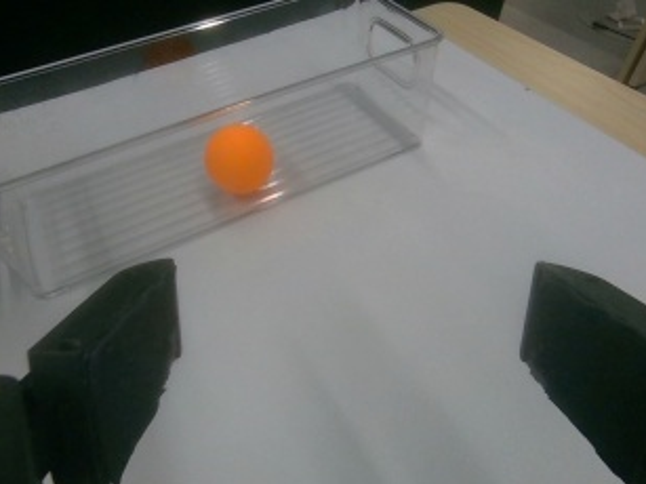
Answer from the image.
To pick up the orange ball near column 238, row 158, how wide is it across (m)?
=> 0.036
Need depth of the orange ball near column 238, row 158 from the camera. Answer in m.
=> 0.242
